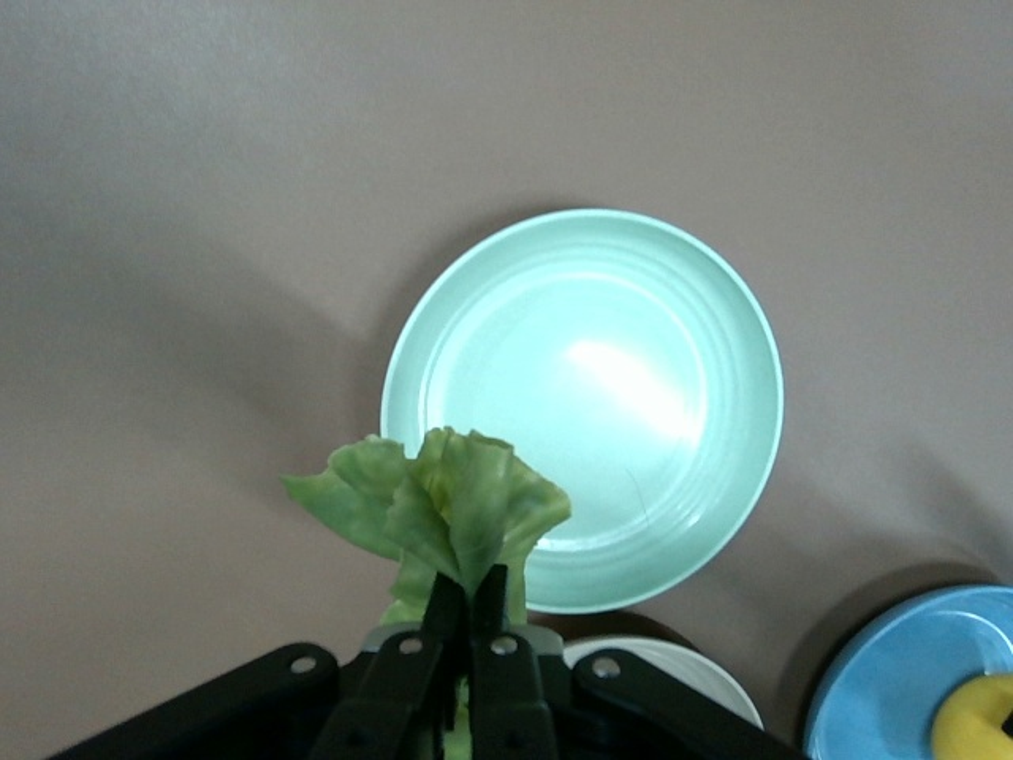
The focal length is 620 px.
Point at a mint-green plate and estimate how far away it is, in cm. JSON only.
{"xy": [586, 396], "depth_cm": 30.9}
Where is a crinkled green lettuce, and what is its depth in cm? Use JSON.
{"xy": [450, 507], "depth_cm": 15.4}
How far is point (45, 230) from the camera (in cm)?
26.7
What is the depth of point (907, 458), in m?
0.350
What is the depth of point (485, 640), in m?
0.120
